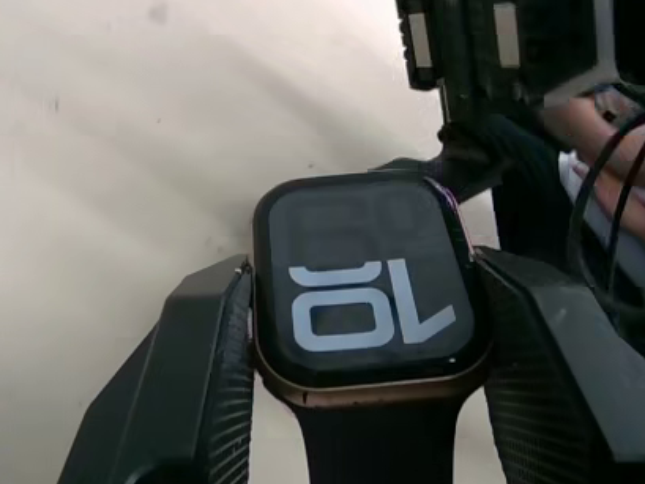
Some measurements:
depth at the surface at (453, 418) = 89 millimeters.
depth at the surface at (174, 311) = 82 millimeters.
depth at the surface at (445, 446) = 90 millimeters.
